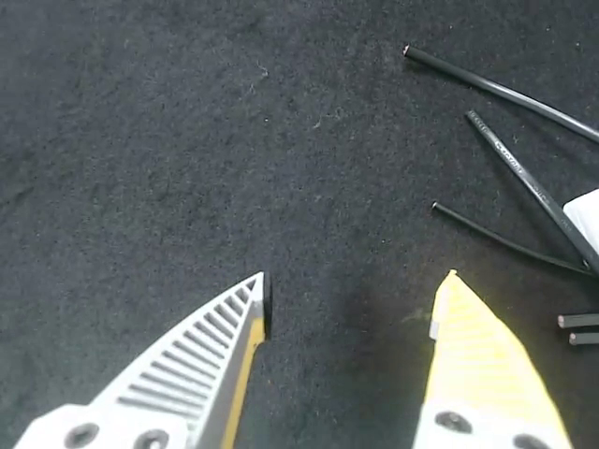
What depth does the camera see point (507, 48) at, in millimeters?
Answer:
about 199 mm
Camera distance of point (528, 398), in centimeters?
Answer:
about 8.2 cm
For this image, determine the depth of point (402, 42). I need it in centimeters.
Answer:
about 20.1 cm
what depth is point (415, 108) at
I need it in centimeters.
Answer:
about 19.3 cm
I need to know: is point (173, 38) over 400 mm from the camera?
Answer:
no
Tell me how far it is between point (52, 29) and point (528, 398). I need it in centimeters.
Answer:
about 24.0 cm
